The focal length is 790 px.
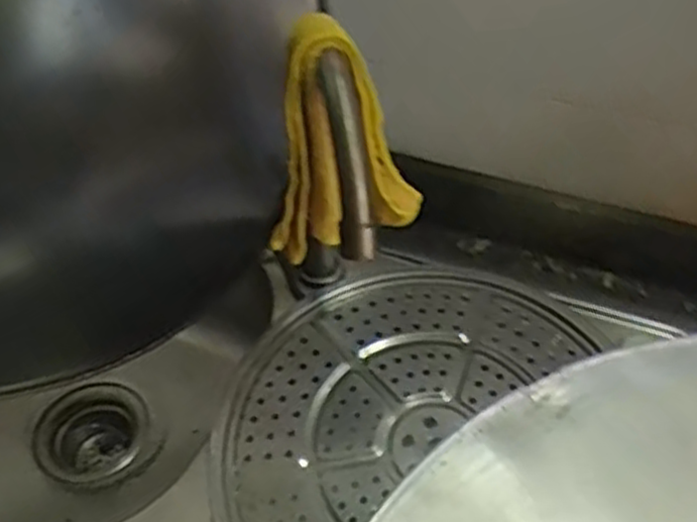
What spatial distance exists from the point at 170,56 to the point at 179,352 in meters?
0.38

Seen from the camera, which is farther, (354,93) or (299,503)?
(299,503)

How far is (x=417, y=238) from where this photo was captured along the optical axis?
745 mm

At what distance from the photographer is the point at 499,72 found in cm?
80.5

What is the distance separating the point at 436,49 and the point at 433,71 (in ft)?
0.07

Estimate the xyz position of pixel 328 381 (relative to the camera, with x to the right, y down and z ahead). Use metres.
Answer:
(-0.016, 0.095, 0.626)

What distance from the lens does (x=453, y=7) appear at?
2.447ft

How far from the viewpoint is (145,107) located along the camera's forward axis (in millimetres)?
967

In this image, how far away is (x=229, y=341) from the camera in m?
0.81

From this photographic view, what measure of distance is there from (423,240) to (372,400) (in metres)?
0.19

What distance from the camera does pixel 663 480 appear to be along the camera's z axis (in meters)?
0.42

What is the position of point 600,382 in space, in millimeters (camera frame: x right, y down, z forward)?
(145, 70, 454)

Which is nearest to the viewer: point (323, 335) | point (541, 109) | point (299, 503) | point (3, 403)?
point (299, 503)

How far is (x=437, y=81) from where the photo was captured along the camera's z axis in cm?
78.1

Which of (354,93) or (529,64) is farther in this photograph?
(529,64)

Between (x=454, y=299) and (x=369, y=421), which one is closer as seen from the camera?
(x=369, y=421)

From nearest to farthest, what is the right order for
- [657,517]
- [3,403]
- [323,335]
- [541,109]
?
[657,517] < [323,335] < [3,403] < [541,109]

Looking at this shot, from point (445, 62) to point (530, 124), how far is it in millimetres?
133

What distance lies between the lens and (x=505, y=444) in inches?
16.89

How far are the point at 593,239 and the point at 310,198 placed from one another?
0.32m

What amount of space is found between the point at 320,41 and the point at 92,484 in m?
0.51

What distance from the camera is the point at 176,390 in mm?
805

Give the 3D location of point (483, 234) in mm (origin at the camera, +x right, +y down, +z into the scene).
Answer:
(125, -24, 729)
